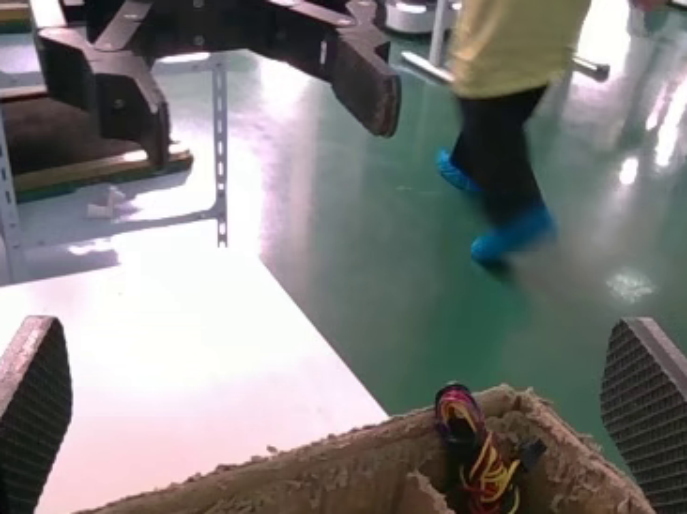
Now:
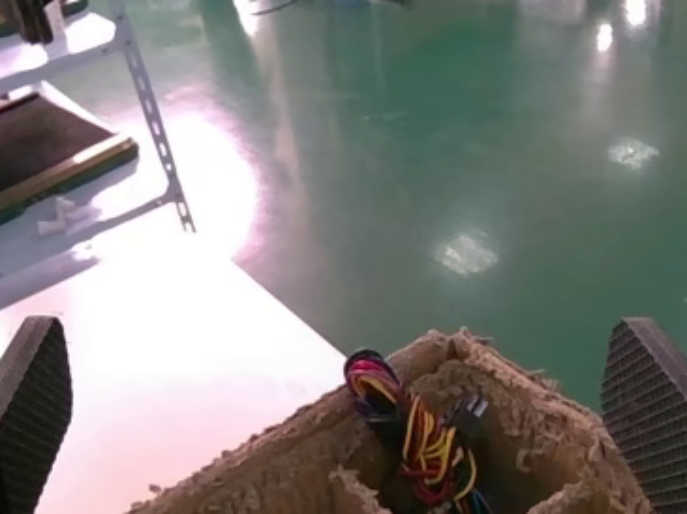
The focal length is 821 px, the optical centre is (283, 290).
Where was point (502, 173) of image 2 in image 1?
[514, 272]
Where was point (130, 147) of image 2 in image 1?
[186, 158]
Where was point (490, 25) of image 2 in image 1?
[532, 133]
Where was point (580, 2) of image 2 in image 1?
[615, 134]
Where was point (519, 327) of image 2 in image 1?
hidden
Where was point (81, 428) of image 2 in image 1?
[125, 399]
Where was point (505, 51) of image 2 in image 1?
[541, 161]
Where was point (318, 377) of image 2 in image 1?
[344, 409]
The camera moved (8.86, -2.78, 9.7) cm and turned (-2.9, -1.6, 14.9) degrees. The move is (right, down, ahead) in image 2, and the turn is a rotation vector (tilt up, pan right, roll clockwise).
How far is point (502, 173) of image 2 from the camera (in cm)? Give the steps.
Match in image 1: (514, 272)
Lens distortion: small
Corrected for the turn = (514, 272) rotated by (2.9, 1.6, -14.9) degrees = (522, 168)
Shift in x = 522 - 502 = 20 px
Pixels from centre = 522 - 283 = 239 px
Depth = (focal length × move right - pixels from centre × move ahead) / shift = (821 × 8.86 - 239 × 9.7) / 20 = (7274.06 - 2318.3) / 20 = 4955.76 / 20 = 247.8 cm
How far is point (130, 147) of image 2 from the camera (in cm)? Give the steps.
Match in image 1: (186, 158)
Lens distortion: small
Corrected for the turn = (186, 158) rotated by (2.9, 1.6, -14.9) degrees = (172, 143)
Shift in x = 172 - 130 = 42 px
Pixels from centre = 172 - 283 = -111 px
Depth = (focal length × move right - pixels from centre × move ahead) / shift = (821 × 8.86 - (-111) × 9.7) / 42 = (7274.06 - (-1076.7)) / 42 = 8350.76 / 42 = 198.8 cm
